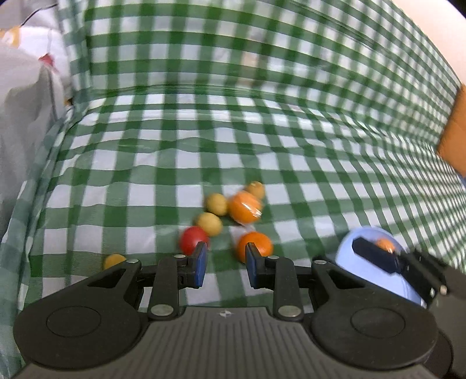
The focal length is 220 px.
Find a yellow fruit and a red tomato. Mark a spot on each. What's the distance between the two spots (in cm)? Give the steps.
Yellow fruit: pixel (215, 203), depth: about 25.6 cm
Red tomato: pixel (193, 234), depth: about 21.7 cm
Offset in the image plane: about 3.7 cm
Depth offset = 25.6 - 21.7 = 3.9 cm
Total distance = sqrt(offset in the image plane^2 + depth offset^2) = sqrt(3.7^2 + 3.9^2) = 5.4 cm
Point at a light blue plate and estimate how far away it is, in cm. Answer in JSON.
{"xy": [347, 258], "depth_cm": 25.5}
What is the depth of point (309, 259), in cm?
25.5
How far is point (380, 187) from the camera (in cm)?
37.4
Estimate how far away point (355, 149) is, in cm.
42.4
